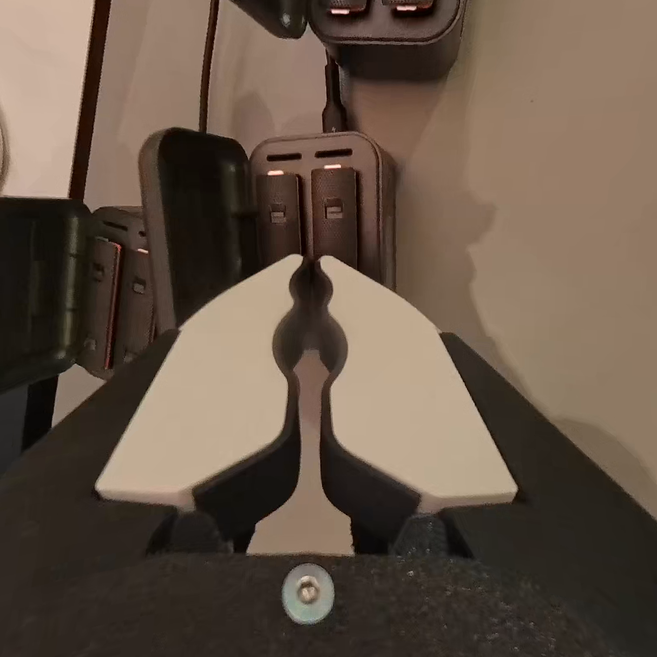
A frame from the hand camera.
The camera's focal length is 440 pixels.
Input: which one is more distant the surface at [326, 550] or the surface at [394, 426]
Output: the surface at [326, 550]
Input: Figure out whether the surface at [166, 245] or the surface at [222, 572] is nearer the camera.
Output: the surface at [222, 572]
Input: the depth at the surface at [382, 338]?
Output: about 3.7 inches
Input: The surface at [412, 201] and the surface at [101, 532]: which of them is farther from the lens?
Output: the surface at [412, 201]
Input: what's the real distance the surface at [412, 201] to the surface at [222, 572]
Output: about 6.5 inches
